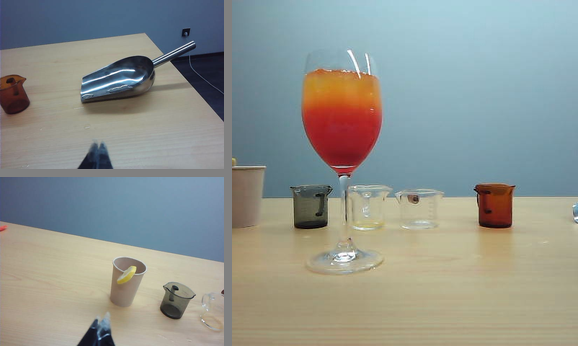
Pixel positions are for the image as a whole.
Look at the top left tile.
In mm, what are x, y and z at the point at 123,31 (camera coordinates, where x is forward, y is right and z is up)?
(1753, 103, 574)

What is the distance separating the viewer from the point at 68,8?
4.982 ft

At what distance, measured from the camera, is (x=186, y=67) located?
2046 millimetres

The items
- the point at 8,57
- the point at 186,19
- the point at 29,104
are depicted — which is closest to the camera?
the point at 29,104

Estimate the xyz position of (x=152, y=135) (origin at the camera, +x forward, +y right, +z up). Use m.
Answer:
(0.257, 0.062, -0.083)

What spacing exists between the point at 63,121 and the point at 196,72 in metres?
1.944

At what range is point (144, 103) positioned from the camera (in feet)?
1.058

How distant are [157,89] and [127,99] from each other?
0.074 metres

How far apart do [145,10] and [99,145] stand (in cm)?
170.0

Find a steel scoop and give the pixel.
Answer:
(122,78)

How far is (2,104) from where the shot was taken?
0.314 meters

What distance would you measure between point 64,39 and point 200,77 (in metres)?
1.559

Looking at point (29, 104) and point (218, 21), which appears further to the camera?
point (218, 21)

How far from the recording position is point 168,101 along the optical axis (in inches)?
12.67

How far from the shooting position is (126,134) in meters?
0.262

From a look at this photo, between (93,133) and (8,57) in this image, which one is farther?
(8,57)

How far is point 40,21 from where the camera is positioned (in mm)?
1544

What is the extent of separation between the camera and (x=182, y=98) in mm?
325
